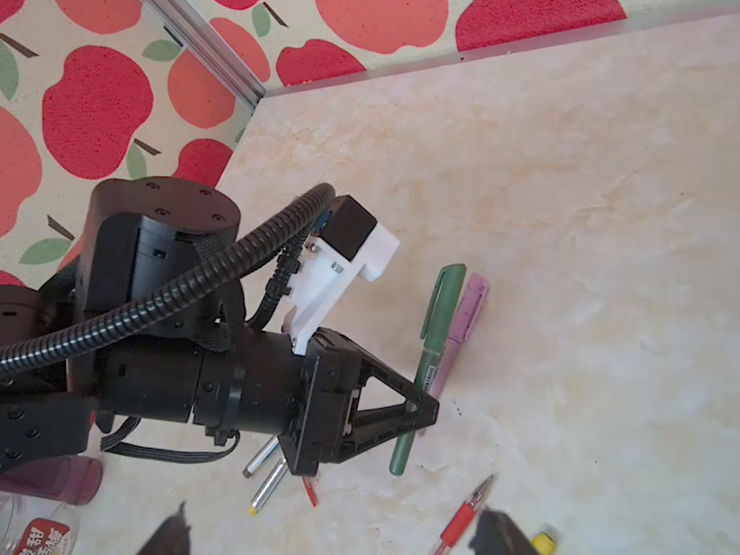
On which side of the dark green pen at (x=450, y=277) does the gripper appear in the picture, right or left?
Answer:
Left.
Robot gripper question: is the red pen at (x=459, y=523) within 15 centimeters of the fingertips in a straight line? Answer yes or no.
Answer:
No.
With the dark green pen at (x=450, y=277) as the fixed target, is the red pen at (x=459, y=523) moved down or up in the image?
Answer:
Up.
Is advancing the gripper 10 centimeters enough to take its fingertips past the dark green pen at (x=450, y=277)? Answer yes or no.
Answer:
No.
